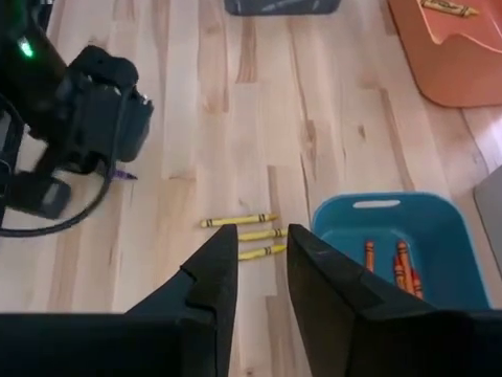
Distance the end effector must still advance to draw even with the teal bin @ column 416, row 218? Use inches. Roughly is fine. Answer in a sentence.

Along the gripper's pointing direction, the teal bin @ column 416, row 218 lies ahead of the fingertips by 9 in.

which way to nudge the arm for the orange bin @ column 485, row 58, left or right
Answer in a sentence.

From the hand's current position, the orange bin @ column 485, row 58 is to the right.

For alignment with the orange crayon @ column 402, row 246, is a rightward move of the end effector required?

yes

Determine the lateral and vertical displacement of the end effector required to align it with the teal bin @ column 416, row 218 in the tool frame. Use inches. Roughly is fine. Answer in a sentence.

The sideways and vertical offset from the gripper's axis to the teal bin @ column 416, row 218 is 7 in right and 4 in down.

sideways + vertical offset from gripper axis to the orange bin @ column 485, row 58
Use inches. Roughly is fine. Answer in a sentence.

Aligning the claw with the orange bin @ column 485, row 58 in the gripper's frame takes 10 in right and 2 in up.

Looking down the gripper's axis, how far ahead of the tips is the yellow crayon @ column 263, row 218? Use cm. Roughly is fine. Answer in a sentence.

For the fingertips to be even with the yellow crayon @ column 263, row 218, the arm must advance 26 cm.

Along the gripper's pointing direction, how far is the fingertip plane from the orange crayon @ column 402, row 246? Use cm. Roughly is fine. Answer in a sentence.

Counting only the direction the gripper points, the orange crayon @ column 402, row 246 is ahead of the jaw tips by 23 cm.

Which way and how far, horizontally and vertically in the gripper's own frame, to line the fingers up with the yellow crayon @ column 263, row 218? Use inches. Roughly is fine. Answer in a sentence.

The sideways and vertical offset from the gripper's axis to the yellow crayon @ column 263, row 218 is 1 in right and 5 in down.

